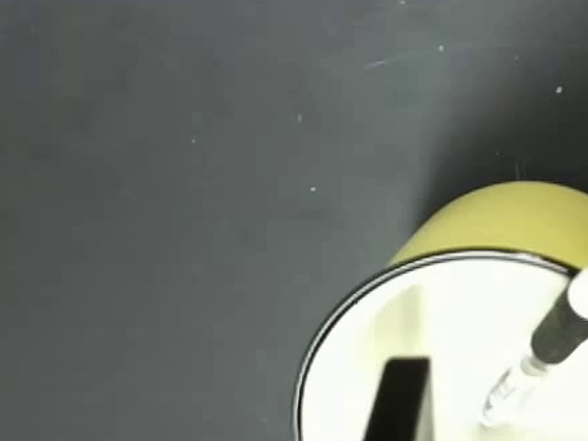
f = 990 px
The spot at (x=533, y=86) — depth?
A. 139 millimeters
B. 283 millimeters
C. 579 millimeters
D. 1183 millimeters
B. 283 millimeters
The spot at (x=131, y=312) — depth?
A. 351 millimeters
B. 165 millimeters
A. 351 millimeters
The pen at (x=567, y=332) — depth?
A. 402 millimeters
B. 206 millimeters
B. 206 millimeters
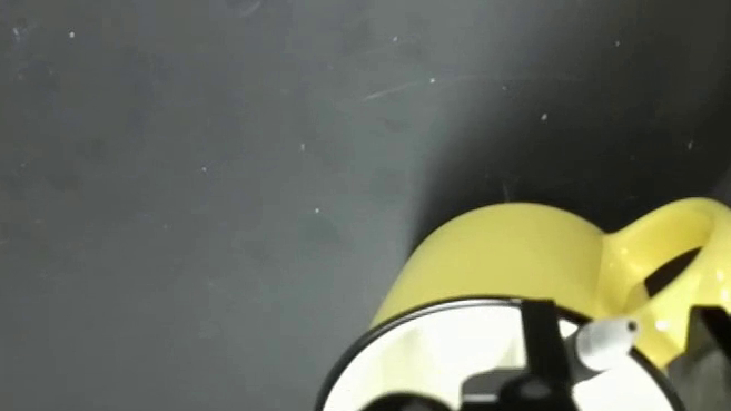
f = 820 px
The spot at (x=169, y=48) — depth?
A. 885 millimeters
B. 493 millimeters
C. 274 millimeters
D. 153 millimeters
C. 274 millimeters
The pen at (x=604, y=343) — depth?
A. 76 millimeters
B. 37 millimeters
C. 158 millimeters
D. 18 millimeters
C. 158 millimeters
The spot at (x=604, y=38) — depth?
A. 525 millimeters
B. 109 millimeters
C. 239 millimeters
C. 239 millimeters
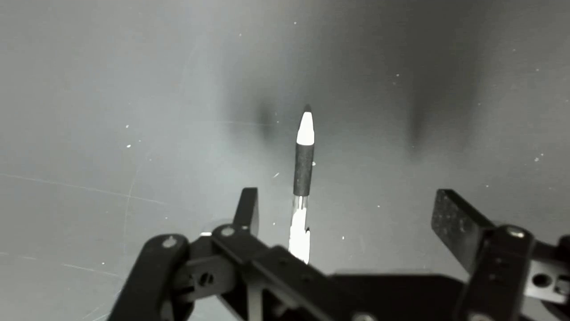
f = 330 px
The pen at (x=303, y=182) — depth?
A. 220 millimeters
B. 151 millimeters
A. 220 millimeters
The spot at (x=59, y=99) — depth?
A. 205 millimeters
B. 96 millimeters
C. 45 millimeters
A. 205 millimeters
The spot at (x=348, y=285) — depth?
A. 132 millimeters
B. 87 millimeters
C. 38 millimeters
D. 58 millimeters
B. 87 millimeters
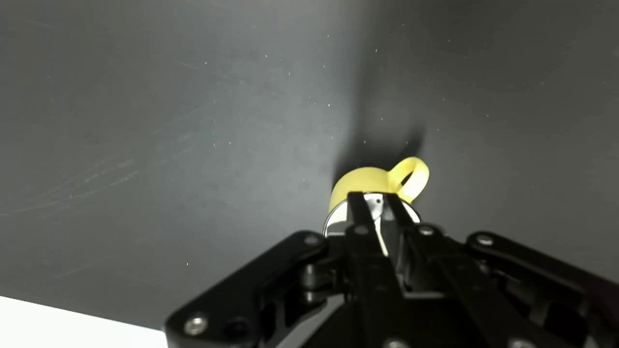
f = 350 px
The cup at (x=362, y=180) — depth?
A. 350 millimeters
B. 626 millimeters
A. 350 millimeters
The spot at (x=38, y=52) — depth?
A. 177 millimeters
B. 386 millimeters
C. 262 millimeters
B. 386 millimeters
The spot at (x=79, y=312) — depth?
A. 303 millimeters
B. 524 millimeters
B. 524 millimeters
